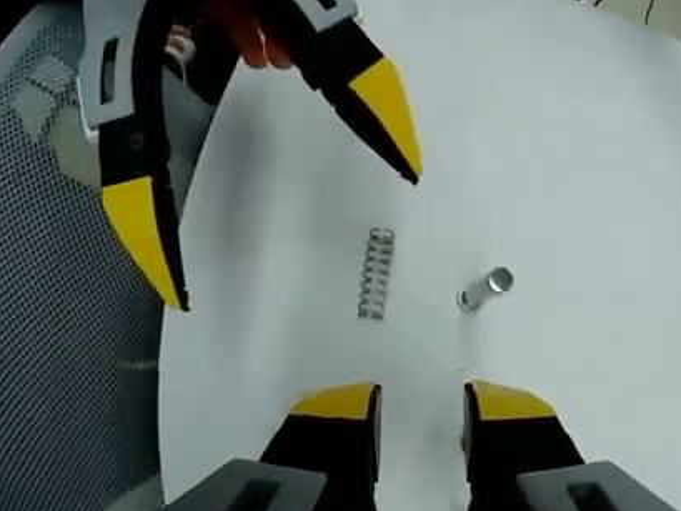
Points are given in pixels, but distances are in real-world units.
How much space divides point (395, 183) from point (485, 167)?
64 mm

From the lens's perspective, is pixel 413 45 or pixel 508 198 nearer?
pixel 508 198

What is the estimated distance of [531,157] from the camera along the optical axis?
0.218 meters

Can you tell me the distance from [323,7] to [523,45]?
241 millimetres

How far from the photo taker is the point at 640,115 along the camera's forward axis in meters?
0.219

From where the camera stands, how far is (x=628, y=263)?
0.187m

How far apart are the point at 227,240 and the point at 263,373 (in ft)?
0.290

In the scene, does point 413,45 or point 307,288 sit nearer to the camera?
point 307,288

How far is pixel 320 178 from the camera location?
0.758ft

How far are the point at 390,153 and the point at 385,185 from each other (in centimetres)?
9.2

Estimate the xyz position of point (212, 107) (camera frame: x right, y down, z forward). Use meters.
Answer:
(-0.114, -0.121, 0.267)

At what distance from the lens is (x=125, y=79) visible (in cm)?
9.7

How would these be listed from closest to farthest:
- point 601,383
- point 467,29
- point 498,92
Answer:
1. point 601,383
2. point 498,92
3. point 467,29

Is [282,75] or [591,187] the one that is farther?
[282,75]

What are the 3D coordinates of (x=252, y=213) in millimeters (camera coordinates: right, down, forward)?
(-60, -27, 230)

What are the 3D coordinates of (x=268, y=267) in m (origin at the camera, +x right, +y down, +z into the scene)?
(-0.045, 0.007, 0.218)

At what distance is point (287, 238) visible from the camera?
8.73 inches

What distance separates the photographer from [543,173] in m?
0.214

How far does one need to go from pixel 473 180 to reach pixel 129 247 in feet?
0.665

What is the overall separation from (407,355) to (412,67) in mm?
219

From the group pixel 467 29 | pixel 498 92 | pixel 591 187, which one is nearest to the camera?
pixel 591 187

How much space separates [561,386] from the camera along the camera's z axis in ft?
0.567

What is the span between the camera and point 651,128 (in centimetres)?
21.4
